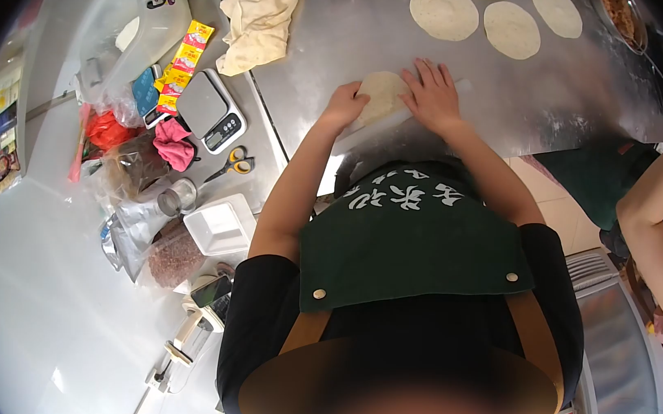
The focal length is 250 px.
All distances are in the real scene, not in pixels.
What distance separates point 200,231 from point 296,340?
2.129 ft

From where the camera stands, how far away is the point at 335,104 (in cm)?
39.2

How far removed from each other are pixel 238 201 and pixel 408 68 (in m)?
0.514

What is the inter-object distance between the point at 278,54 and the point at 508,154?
52.4cm

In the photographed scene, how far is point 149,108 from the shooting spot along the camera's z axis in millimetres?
544

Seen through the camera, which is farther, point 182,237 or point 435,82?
point 182,237

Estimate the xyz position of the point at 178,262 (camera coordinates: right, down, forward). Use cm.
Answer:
(-47.4, 16.0, 65.3)

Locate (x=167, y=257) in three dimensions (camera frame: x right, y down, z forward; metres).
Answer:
(-0.489, 0.139, 0.614)

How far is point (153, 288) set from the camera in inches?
26.52

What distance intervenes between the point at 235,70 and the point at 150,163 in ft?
1.276

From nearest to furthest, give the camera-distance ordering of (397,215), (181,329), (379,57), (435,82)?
(397,215) < (435,82) < (379,57) < (181,329)

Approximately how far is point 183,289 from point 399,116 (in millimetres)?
880

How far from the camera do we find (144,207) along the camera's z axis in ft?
1.951

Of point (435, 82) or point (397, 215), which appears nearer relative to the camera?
point (397, 215)

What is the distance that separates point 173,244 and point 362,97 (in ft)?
2.154

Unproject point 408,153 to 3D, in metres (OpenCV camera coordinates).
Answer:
(0.162, -0.114, 0.501)

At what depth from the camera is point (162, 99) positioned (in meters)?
0.504

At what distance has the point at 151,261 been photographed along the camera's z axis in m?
0.650

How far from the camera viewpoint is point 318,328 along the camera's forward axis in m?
0.208

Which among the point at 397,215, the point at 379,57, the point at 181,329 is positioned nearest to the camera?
the point at 397,215

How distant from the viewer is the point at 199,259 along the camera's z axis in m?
0.739

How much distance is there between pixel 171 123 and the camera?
57.3 centimetres
